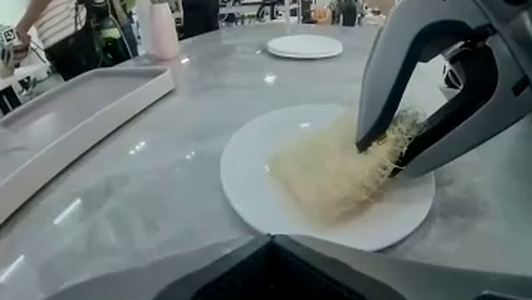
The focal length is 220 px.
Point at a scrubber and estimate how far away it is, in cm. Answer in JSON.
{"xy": [327, 178], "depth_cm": 12.4}
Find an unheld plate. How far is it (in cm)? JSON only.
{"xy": [249, 184], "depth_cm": 15.2}
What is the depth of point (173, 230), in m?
0.13
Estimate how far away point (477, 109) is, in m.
0.10
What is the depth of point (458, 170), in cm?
15.2
